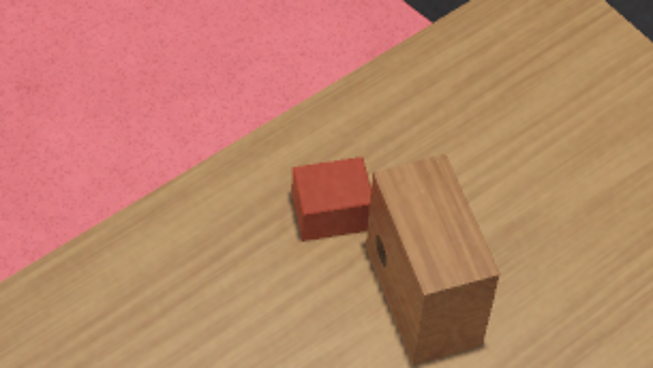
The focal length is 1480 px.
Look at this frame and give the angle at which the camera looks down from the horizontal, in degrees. 55
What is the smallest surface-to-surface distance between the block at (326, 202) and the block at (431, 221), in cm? 1.0
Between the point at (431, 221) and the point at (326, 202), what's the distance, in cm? 8.6
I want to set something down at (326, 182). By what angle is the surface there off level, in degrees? 0
